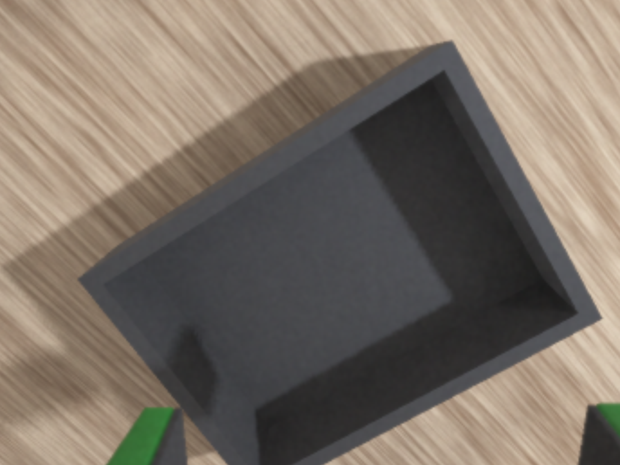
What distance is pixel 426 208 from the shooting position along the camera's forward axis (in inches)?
6.01

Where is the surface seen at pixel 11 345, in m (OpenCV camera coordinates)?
(-0.096, 0.036, 0.174)

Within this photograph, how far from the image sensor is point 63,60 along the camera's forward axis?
14.7cm

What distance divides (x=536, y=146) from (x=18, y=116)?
0.148 meters

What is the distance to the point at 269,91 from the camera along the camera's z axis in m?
0.147

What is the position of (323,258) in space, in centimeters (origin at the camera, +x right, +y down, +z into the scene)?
(0.4, 0.8, 15.8)

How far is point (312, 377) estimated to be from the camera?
17.1 cm

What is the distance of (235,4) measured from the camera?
0.141 metres

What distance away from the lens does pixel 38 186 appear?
15.8 centimetres

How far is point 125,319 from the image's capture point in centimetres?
14.0

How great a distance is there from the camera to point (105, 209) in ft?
0.523
